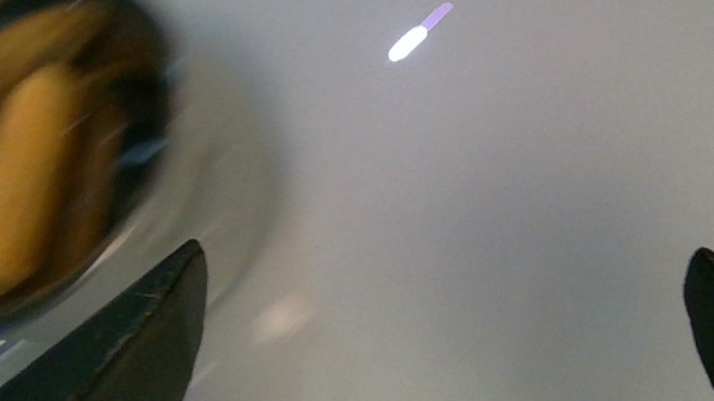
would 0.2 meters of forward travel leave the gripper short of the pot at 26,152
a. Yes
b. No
a
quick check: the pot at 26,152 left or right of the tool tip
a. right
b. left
b
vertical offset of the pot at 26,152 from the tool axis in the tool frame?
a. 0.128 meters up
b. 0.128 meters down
b
